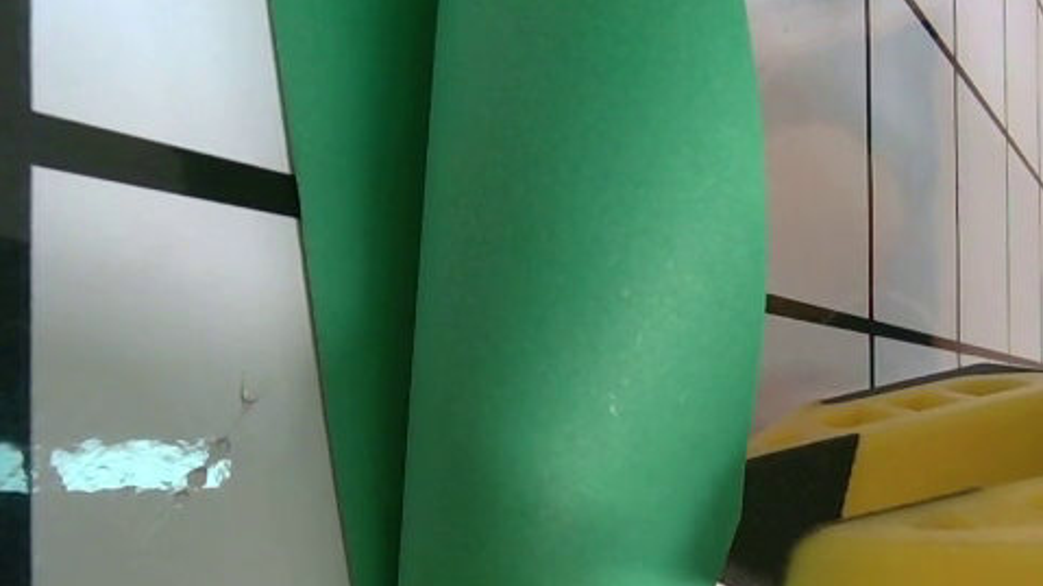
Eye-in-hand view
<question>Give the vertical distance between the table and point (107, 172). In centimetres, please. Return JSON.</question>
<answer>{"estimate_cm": 0.0}</answer>
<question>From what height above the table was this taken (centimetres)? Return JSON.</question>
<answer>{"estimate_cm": 6.8}</answer>
